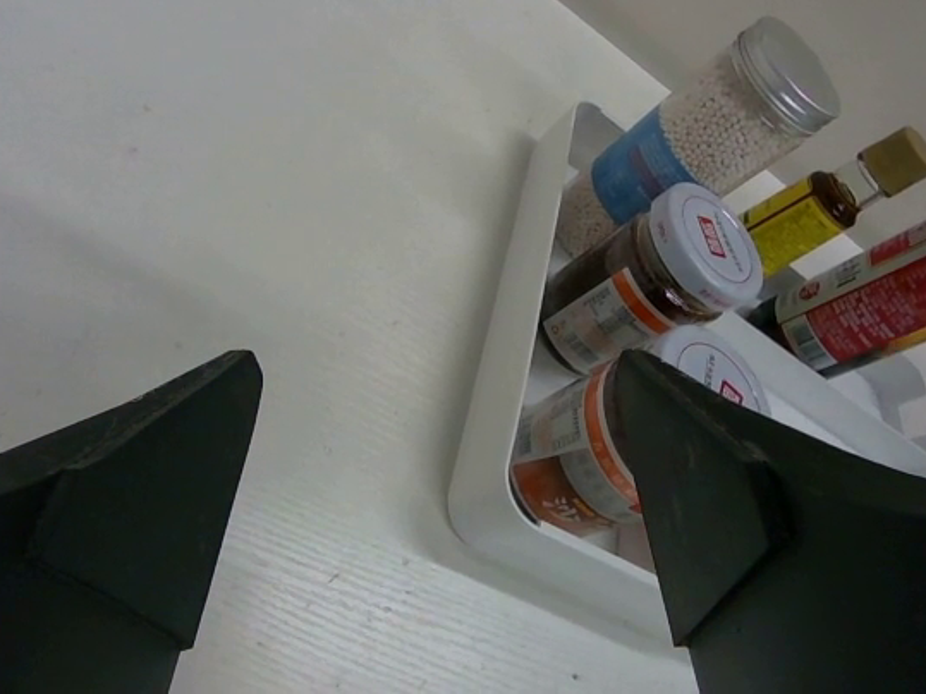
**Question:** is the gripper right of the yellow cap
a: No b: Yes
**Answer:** a

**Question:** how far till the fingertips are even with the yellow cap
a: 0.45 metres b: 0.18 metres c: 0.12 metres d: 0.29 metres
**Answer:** b

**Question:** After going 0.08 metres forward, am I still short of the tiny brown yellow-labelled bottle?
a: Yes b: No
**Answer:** a

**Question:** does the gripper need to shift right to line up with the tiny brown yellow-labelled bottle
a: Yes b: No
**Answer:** a

